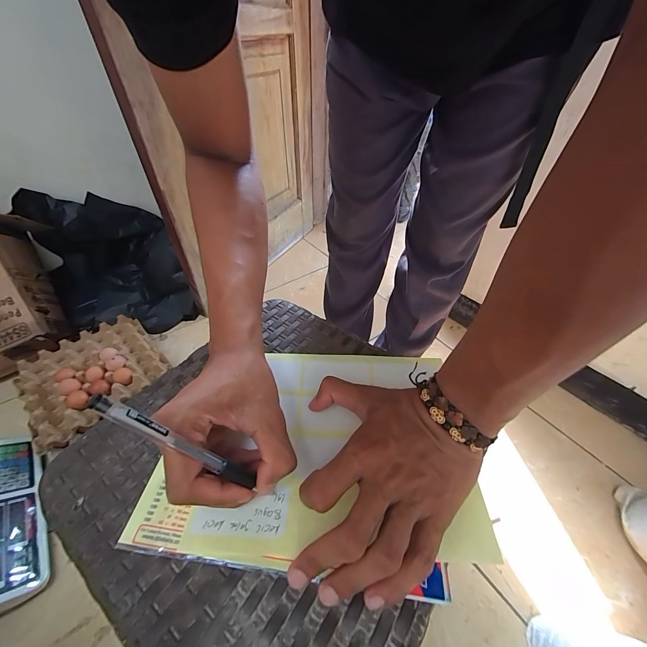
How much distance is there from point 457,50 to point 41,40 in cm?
110.8

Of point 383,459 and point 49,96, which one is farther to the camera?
point 49,96

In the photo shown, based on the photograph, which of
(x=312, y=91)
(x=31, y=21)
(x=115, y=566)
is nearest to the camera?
(x=115, y=566)

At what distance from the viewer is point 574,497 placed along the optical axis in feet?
2.141

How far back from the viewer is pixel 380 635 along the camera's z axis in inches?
6.63

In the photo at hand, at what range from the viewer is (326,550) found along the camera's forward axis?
0.174m

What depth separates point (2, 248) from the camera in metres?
0.805

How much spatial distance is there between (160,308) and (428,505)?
103.9 cm

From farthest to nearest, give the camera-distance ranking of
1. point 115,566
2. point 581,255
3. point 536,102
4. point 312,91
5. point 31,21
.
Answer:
1. point 312,91
2. point 31,21
3. point 536,102
4. point 115,566
5. point 581,255

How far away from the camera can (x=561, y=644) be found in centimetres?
46.4

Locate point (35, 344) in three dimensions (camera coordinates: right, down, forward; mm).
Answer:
(-774, 57, 806)

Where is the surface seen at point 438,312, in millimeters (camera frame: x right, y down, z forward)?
(233, -22, 608)

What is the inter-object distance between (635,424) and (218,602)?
3.306ft

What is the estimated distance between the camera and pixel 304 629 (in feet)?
0.560

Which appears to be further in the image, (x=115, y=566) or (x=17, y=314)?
(x=17, y=314)

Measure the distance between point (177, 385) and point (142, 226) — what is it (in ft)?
3.401

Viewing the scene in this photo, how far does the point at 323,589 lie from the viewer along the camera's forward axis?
6.98 inches

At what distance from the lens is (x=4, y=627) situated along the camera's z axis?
498mm

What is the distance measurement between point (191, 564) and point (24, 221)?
1.106 m

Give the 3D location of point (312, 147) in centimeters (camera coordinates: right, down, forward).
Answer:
(-4.7, -72.7, 123.6)

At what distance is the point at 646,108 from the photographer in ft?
0.265

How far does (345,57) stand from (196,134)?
257 millimetres

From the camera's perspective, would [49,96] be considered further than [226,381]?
Yes
